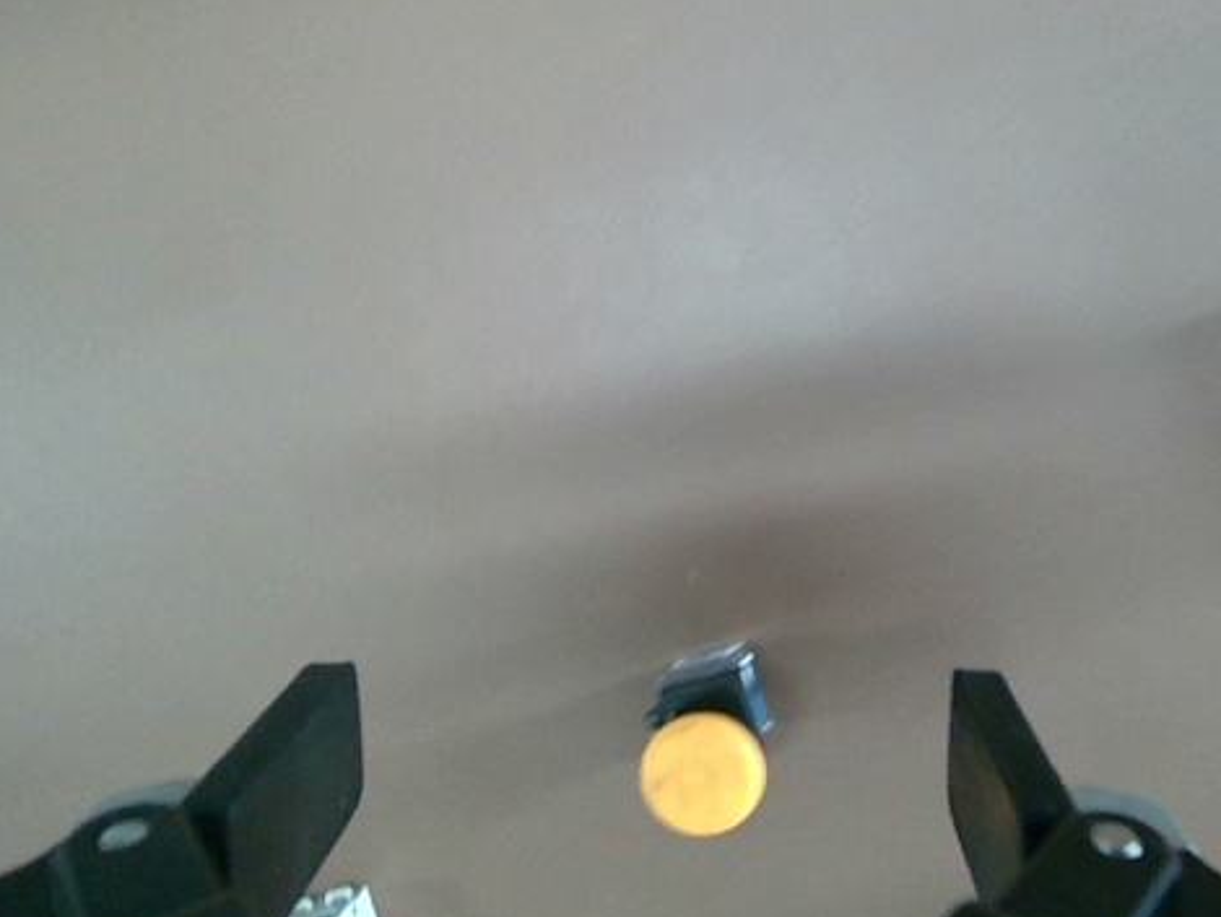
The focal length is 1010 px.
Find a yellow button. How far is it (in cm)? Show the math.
Pixel: (705, 757)
Opposite edges: (640, 774), (767, 774)
Size in pixels = 767 - 640 = 127 px
Actual size ≈ 4.0 cm
Depth = focal length * actual size / size in pixels = 1010 * 4.0 / 127 = 31.8 cm
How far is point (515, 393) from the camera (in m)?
0.394
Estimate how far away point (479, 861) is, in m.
0.397
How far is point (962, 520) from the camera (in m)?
0.388
